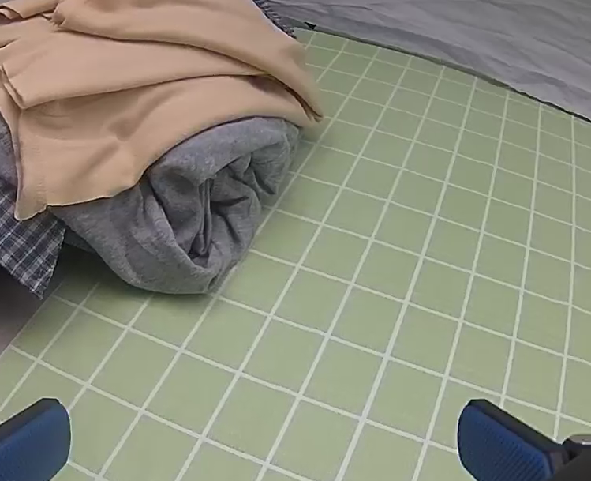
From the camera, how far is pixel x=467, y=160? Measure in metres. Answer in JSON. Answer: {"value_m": 0.509}
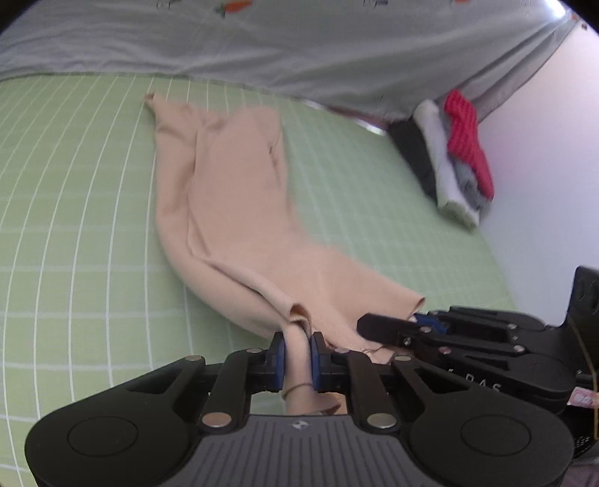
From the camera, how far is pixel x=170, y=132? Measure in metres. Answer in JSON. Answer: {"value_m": 0.317}
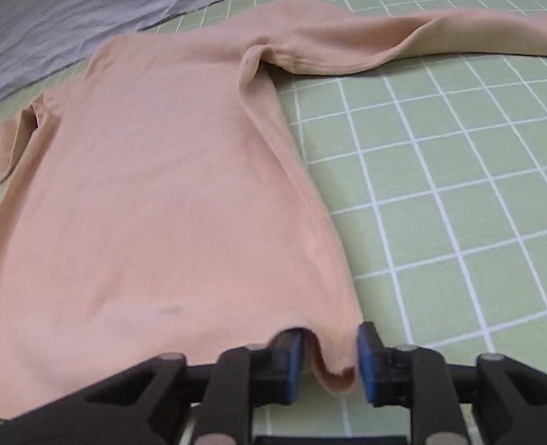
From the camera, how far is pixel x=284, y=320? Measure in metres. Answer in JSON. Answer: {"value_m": 0.171}
